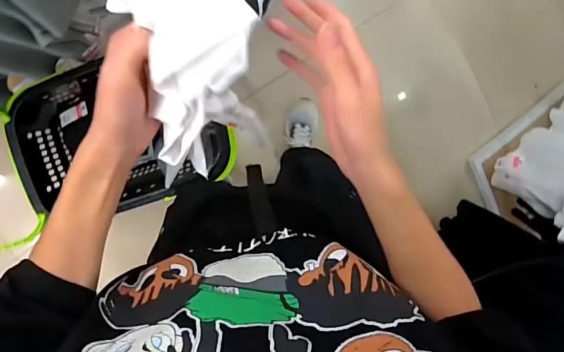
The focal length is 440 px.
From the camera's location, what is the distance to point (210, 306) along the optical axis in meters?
0.331

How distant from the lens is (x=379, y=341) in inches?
12.00

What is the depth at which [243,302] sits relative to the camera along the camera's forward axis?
34.3cm

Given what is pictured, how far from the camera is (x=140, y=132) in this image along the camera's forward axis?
1.119ft

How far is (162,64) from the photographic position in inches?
10.74

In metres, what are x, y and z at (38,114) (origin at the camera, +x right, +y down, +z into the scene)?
(-0.585, -0.163, 0.948)

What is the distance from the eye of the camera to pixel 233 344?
292 mm

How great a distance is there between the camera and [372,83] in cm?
36.3

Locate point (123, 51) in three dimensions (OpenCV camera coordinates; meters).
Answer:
(-0.105, -0.088, 0.280)

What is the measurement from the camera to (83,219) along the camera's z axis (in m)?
0.341

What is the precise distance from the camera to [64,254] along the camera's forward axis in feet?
1.123

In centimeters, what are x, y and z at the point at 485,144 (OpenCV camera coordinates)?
(78.2, -12.9, 153.7)
